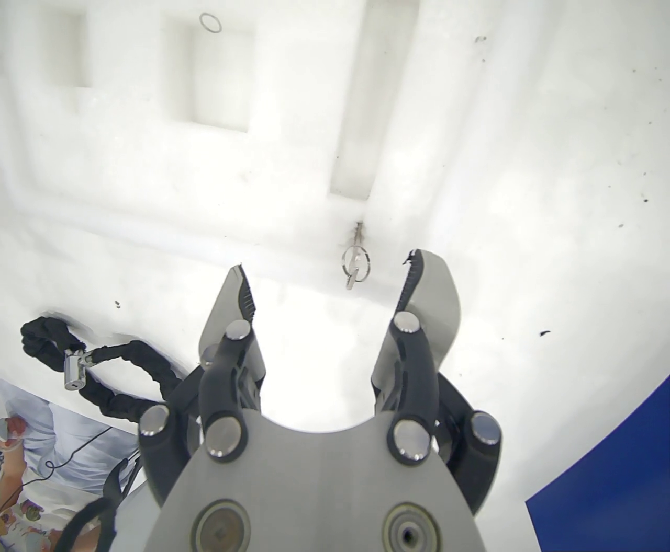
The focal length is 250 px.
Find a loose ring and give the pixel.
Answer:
(209, 22)

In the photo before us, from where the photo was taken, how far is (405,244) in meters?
0.145

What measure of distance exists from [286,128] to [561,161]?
6.41 inches

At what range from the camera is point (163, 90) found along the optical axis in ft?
0.426

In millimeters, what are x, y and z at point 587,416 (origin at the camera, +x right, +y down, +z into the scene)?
(259, 150, 223)

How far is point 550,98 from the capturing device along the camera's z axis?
12.7 cm

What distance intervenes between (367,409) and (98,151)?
12.44 inches

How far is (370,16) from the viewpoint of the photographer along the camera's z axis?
10.3 cm

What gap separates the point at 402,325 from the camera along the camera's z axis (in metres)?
0.083

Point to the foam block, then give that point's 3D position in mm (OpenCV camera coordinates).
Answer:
[157,157], at (-102, -65, 145)

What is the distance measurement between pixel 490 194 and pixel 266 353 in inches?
9.21

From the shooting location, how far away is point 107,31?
0.119 m

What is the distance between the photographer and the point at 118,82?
13.0 cm

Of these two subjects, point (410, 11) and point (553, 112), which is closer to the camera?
point (410, 11)

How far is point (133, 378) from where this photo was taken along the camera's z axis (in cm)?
31.4

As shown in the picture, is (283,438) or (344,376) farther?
(344,376)

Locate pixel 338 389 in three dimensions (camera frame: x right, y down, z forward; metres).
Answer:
(0.010, 0.129, 0.260)

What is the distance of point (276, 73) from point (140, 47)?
7.6 cm

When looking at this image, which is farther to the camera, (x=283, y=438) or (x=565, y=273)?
(x=565, y=273)
